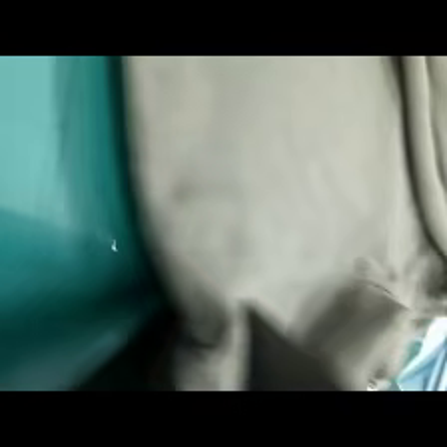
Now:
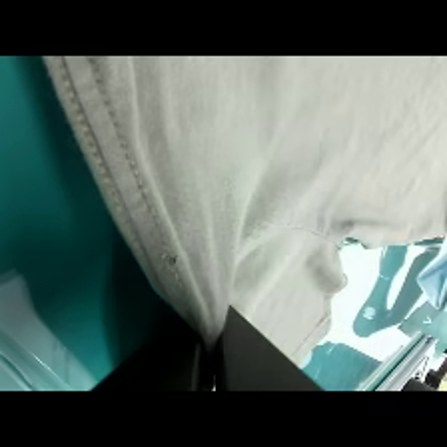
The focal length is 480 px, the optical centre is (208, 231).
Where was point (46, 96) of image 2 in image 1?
moved
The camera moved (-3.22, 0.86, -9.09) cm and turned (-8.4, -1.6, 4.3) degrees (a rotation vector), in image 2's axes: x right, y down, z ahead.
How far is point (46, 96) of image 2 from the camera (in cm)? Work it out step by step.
Match in image 1: it moved, so can't triangulate
Depth by eye: about 14.8 cm
